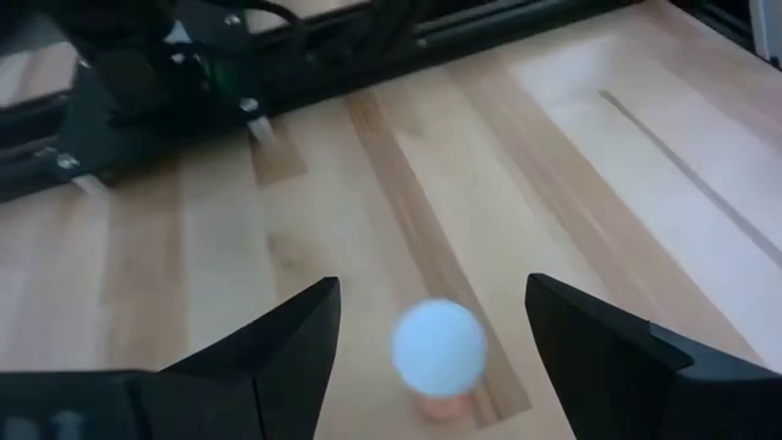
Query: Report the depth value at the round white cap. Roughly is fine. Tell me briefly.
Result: The camera is separated from the round white cap by 11 cm.
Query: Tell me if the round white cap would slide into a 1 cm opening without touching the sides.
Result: no
